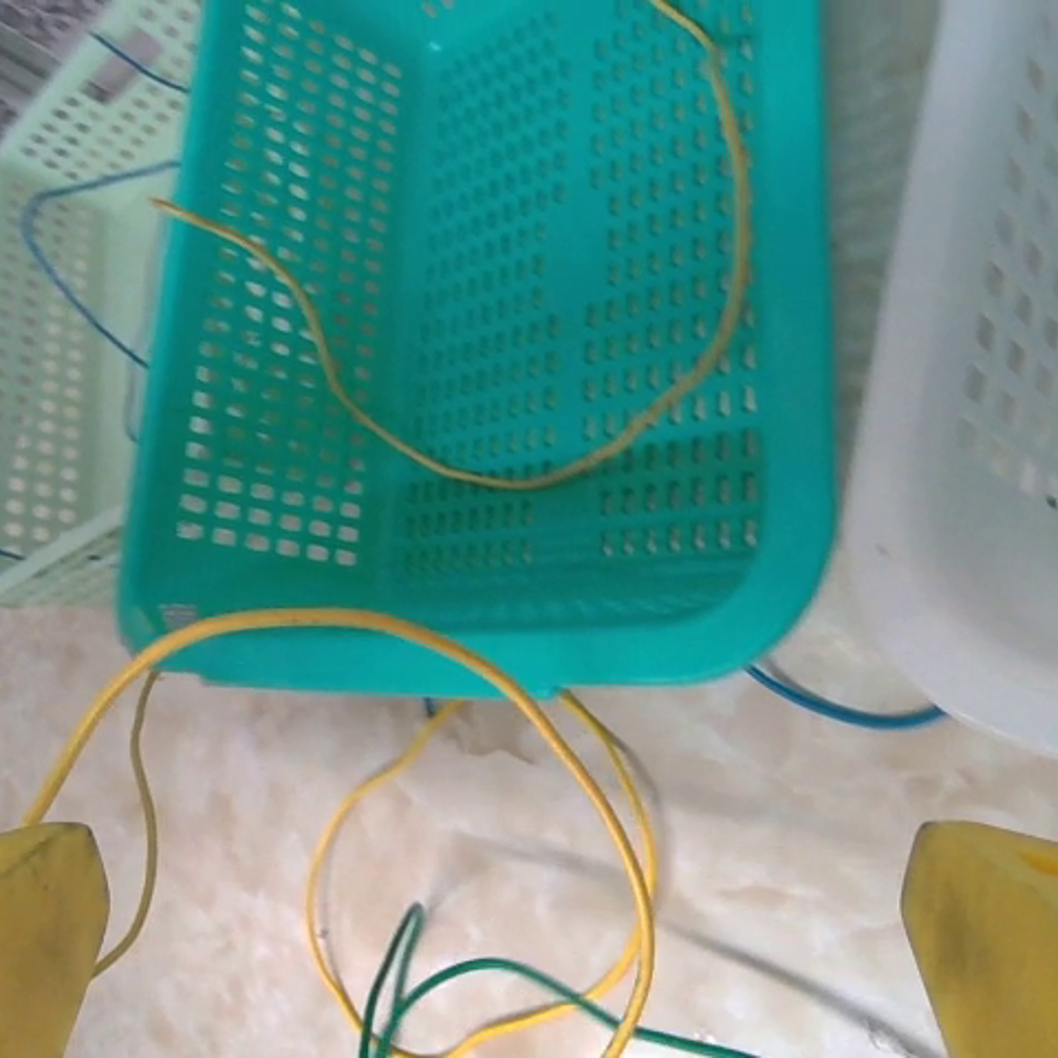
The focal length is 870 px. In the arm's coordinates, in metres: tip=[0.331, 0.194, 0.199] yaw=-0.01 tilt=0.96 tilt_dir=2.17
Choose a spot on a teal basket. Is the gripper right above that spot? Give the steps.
Teal basket: at (503, 638)
Where the gripper would land: (943, 819)
Offset right in the image ~ -0.065 m
Offset up in the image ~ 0.043 m
Image right, in the arm's axes = (cos(yaw), sin(yaw)) = (cos(-0.01), sin(-0.01)) = (1.000, -0.010)
Image up, in the arm's axes = (-sin(yaw), cos(yaw)) = (0.010, 1.000)
Move = offset right * image right + offset up * image up = -0.065 * (1.000, -0.010) + 0.043 * (0.010, 1.000) = (-0.065, 0.044) m
Target = tip + move = (0.331, 0.194) + (-0.065, 0.044) = (0.266, 0.238) m
Distance to move = sqrt((-0.065)**2 + 0.044**2) = 0.078 m
Lined up (within 0.02 m)? 0.078 >= 0.02, so no
